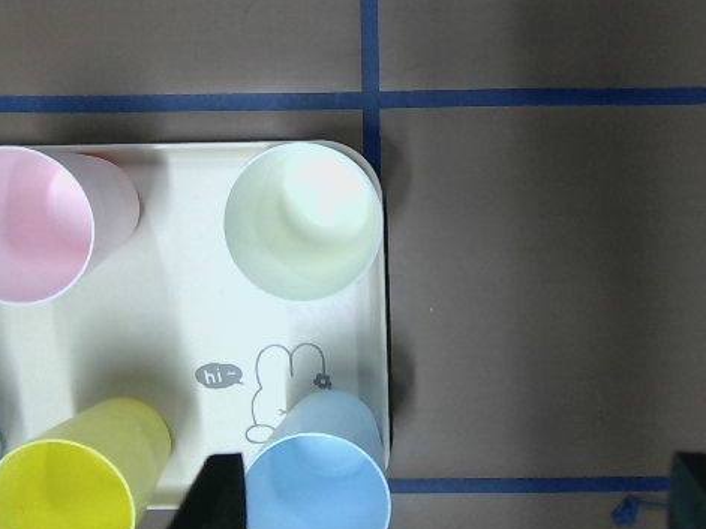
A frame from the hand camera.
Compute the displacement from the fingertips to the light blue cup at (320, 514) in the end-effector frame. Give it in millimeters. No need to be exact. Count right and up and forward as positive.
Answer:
[-64, -134, +213]
